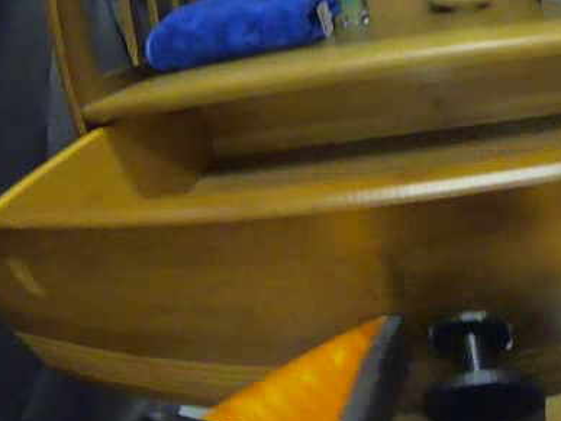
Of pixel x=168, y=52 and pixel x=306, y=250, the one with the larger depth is pixel x=168, y=52.
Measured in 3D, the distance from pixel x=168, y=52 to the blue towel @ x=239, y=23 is 8.4 cm.
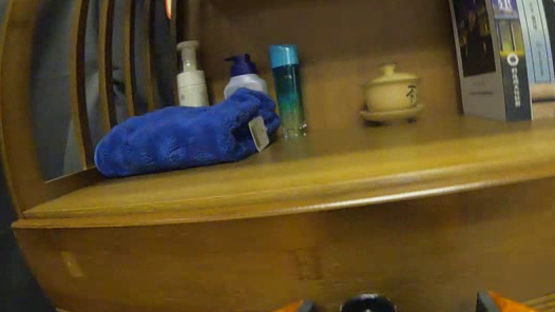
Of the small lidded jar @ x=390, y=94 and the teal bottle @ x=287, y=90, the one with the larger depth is the teal bottle.
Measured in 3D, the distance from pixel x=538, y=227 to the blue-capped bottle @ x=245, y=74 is 44.3 cm.
